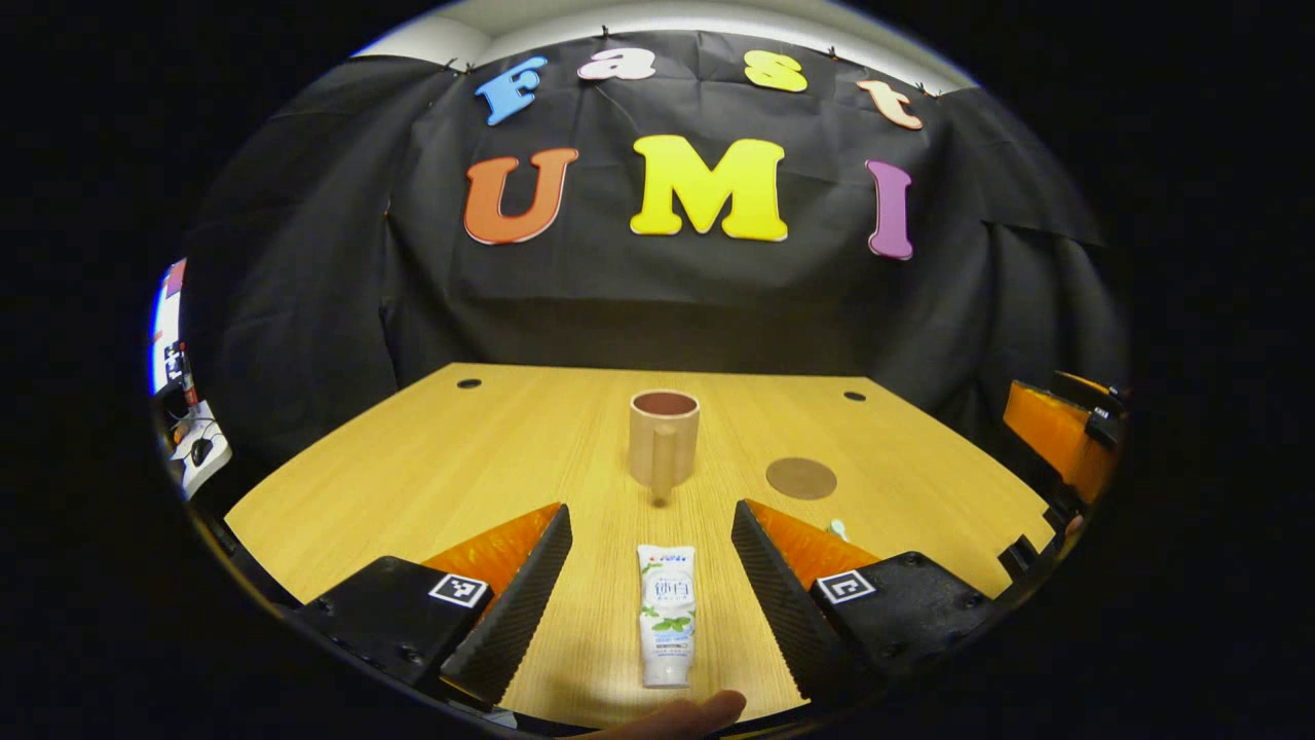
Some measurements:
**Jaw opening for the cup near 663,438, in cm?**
6.6 cm.

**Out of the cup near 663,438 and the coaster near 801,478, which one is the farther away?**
The coaster.

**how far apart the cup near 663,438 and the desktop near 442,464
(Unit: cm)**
27.5 cm.

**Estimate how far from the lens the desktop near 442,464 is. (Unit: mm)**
328 mm.

